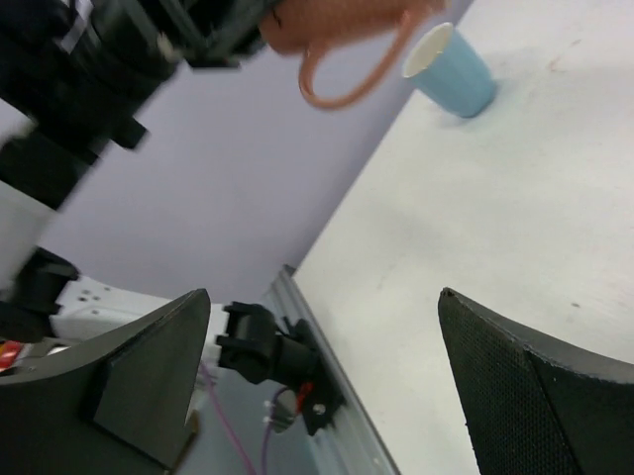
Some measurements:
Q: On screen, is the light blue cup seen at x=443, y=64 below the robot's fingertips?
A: no
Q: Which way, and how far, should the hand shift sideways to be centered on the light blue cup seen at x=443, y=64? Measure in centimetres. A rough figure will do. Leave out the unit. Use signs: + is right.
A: 15
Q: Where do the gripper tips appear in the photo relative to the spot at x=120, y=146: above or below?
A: below
